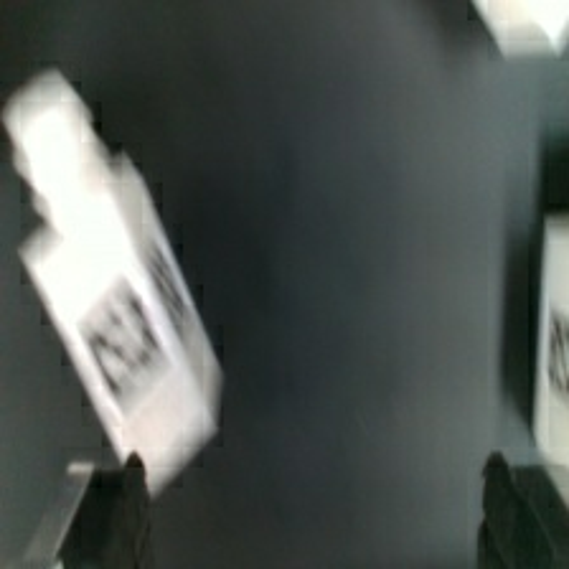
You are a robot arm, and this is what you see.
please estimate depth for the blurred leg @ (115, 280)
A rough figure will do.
14 centimeters.

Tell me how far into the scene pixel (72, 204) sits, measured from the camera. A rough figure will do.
13 centimeters.

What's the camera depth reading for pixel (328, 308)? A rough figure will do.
18 centimeters.

